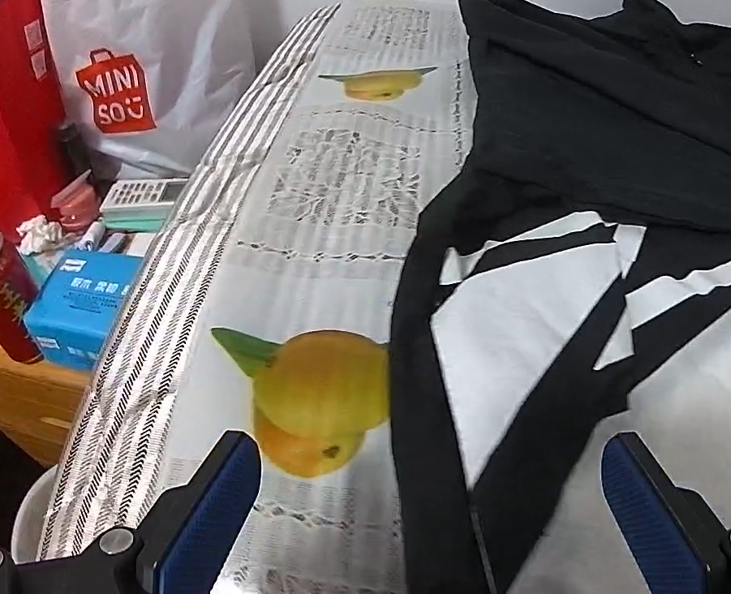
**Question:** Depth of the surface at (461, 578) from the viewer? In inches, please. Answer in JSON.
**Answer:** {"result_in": 4.6}

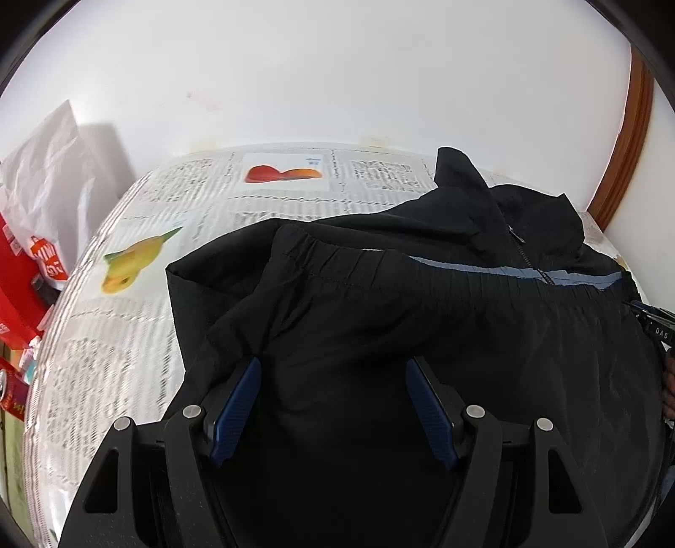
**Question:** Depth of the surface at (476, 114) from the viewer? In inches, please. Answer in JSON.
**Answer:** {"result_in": 10.9}

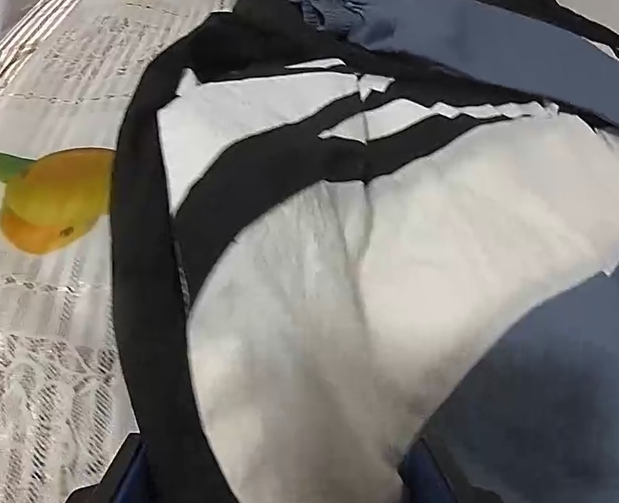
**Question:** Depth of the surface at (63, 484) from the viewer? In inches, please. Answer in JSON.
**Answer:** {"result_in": 4.2}

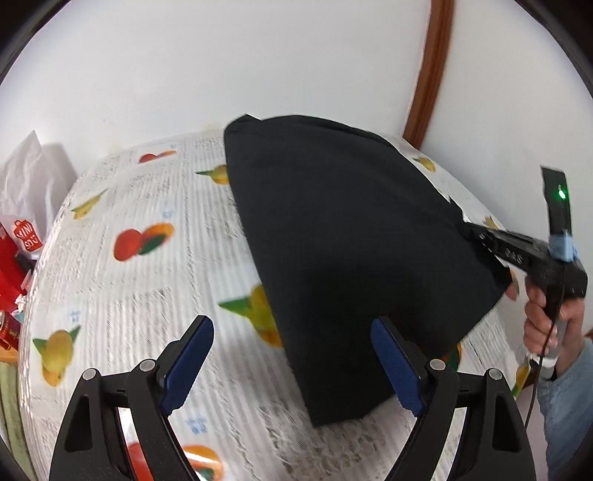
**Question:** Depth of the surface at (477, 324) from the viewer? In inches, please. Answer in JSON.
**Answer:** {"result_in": 7.3}

